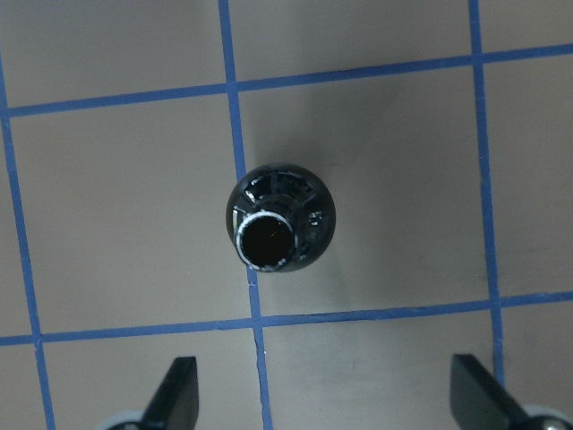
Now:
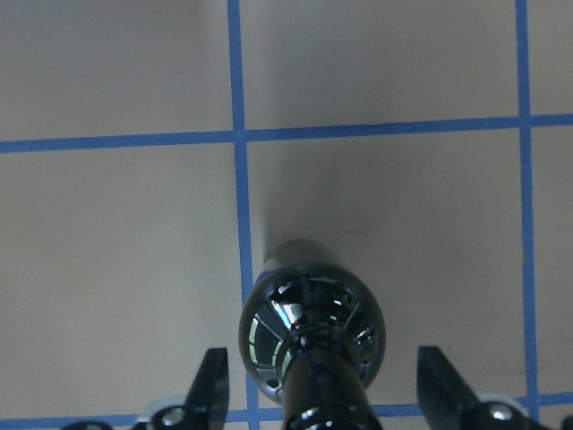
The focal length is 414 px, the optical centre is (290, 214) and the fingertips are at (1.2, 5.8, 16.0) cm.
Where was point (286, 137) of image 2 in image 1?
[271, 86]
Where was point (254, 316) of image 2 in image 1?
[234, 208]
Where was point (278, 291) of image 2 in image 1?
[251, 183]
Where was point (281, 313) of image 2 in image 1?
[252, 197]
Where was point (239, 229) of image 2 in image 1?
[236, 166]
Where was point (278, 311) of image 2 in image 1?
[250, 197]
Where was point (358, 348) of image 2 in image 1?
[310, 222]
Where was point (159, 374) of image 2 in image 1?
[178, 291]
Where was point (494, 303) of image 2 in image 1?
[457, 219]
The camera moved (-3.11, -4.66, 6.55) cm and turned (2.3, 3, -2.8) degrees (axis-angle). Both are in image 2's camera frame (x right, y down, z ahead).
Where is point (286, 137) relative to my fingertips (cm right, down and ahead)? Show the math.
Same point in image 1: (271, 86)
Lens distortion: small
Corrected for the turn = (271, 86) rotated by (-2.3, -3, 2.8) degrees = (255, 102)
Shift in y = 102 − 137 = -35 px
Pixels from centre = 102 − 214 = -112 px
Depth = (focal length × move down − pixels from centre × move ahead) / shift = (414 × (-4.66) − (-112) × 6.55) / (-35) = (-1929.24 − (-733.6)) / (-35) = -1195.64 / (-35) = 34.2 cm
Right of the camera = (x − centre x) × depth / focal length = (286 − 290) × 34.2 / 414 = -0.3 cm
Down from the camera = (y − centre y) × depth / focal length = (137 − 214) × 34.2 / 414 = -6.4 cm
From the fingertips = (right, down, depth) − fingertips = (-0.3, -6.4, 34.2) − (1.2, 5.8, 16.0) = (-1.5, -12.2, 18.2) cm
Between the fingers? no
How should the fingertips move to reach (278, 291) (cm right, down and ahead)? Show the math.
Same point in image 1: (251, 183)
Lens distortion: small
Corrected for the turn = (251, 183) rotated by (-2.3, -3, 2.8) degrees = (230, 197)
Shift in y = 197 − 291 = -94 px
Pixels from centre = 197 − 214 = -17 px
Depth = (focal length × move down − pixels from centre × move ahead) / shift = (414 × (-4.66) − (-17) × 6.55) / (-94) = (-1929.24 − (-111.35)) / (-94) = -1817.89 / (-94) = 19.3 cm
Right of the camera = (x − centre x) × depth / focal length = (278 − 290) × 19.3 / 414 = -0.6 cm
Down from the camera = (y − centre y) × depth / focal length = (291 − 214) × 19.3 / 414 = 3.6 cm
From the fingertips = (right, down, depth) − fingertips = (-0.6, 3.6, 19.3) − (1.2, 5.8, 16.0) = (-1.8, -2.2, 3.3) cm
Between the fingers? no
